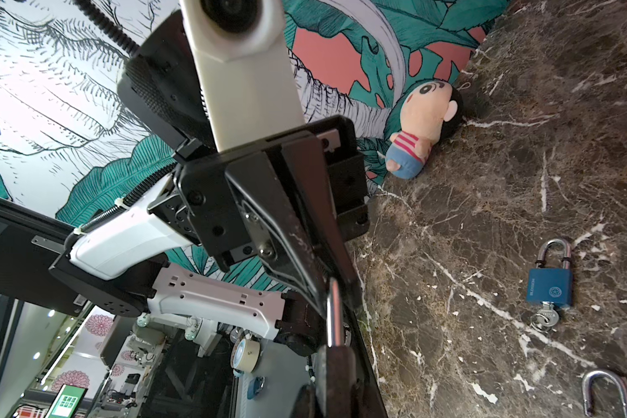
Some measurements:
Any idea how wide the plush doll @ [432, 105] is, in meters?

Approx. 0.089 m.

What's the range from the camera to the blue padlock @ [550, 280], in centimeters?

Approx. 29.1 cm.

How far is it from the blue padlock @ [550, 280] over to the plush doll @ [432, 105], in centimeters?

Approx. 33.1 cm.

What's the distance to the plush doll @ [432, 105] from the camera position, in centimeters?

Approx. 49.3 cm.

